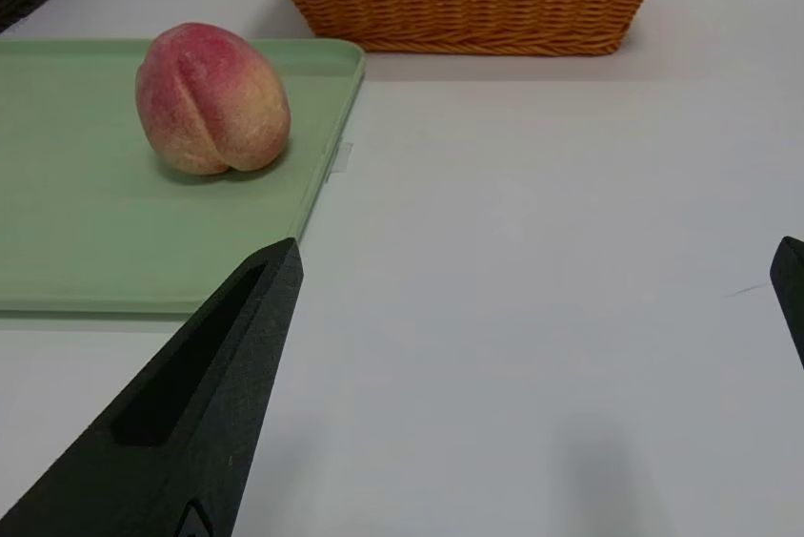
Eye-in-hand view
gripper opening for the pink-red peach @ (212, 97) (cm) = 7
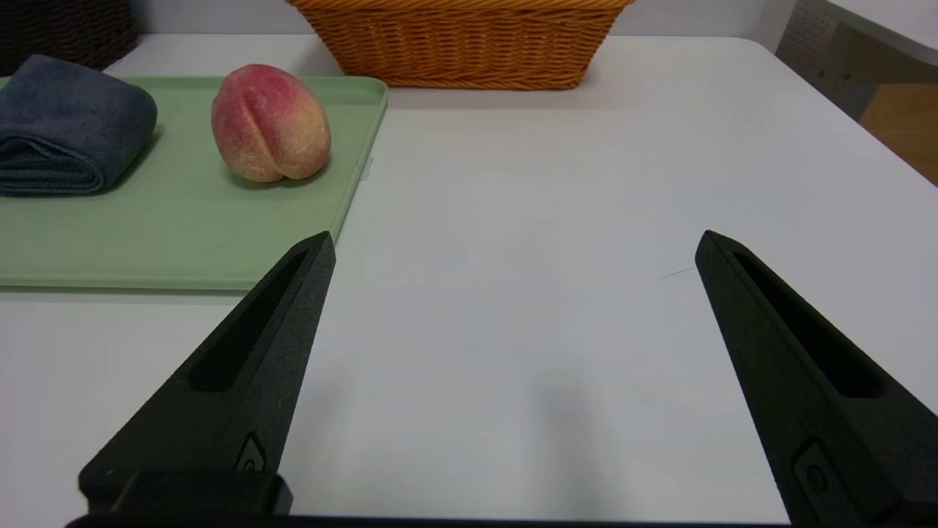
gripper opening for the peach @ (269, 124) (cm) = 7
